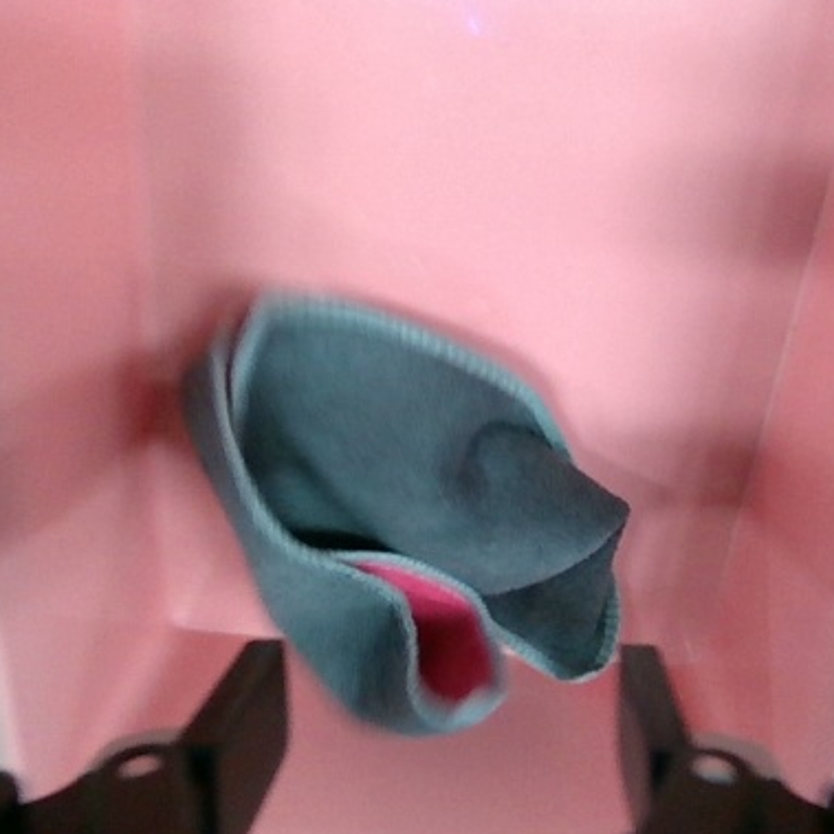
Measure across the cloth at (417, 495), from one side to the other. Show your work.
True span ≈ 12.5 cm
Opposite edges: (271, 614), (538, 398)
Apparent span = sqrt((538 - 271)^2 + (614 - 398)^2) = 343 px
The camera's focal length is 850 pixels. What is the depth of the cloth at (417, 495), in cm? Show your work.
Distance = focal length * true span / apparent span = 850 * 12.5 / 343 = 31.0 cm
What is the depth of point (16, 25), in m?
0.20
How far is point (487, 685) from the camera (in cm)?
31.7
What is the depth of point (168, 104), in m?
0.26
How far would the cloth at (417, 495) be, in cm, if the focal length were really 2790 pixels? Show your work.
Distance = focal length * true span / apparent span = 2790 * 12.5 / 343 = 101.7 cm
